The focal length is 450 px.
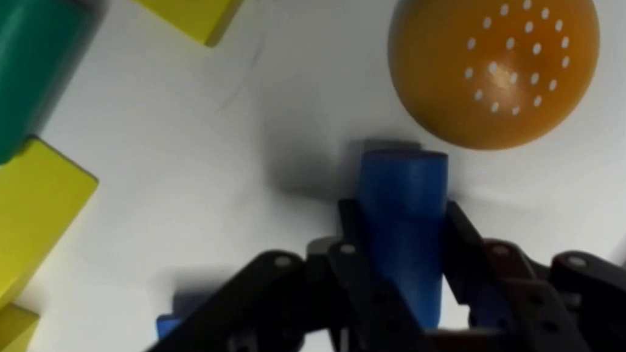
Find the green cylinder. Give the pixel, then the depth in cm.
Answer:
(1, 70), 13.7 cm

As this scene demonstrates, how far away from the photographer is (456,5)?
5.75 inches

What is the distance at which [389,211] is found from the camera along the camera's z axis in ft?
0.483

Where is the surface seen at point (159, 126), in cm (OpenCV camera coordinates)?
(-6.2, -2.0, 17.9)

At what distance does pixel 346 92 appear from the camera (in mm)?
177

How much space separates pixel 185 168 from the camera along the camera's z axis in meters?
0.183

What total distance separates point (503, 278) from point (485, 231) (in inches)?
3.43

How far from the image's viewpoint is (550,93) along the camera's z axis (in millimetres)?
151

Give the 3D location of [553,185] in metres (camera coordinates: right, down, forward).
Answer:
(0.100, 0.004, 0.186)

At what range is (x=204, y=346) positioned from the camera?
8.9cm

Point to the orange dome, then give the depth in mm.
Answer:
(494, 58), 147 mm

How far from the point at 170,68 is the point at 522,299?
14.5 centimetres

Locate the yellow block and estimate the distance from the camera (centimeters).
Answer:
[13, 222], 16.2 centimeters

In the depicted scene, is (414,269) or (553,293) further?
(414,269)

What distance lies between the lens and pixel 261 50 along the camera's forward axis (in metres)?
0.173

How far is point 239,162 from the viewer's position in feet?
0.599

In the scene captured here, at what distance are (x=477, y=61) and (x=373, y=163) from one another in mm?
48

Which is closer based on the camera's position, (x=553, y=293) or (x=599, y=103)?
(x=553, y=293)

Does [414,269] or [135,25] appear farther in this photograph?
[135,25]

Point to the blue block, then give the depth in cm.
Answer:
[405, 195], 14.6 cm

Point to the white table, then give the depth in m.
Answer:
(190, 161), 0.183 m

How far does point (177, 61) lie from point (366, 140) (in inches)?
3.16
